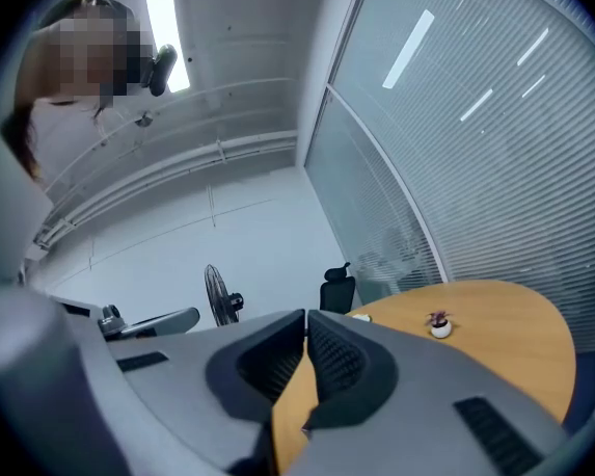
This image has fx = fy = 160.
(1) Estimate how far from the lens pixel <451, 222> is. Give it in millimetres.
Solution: The camera is 542 millimetres from pixel <451, 222>.
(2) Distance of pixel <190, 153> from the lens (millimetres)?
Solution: I'd estimate 1491 millimetres.
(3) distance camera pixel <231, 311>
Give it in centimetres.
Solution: The camera is 129.6 centimetres from pixel <231, 311>.
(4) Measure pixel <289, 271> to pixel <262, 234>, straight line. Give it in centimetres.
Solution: I get 54.7 centimetres.
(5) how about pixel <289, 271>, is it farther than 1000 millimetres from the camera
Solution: yep
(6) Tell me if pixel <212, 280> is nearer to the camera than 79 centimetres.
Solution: nope
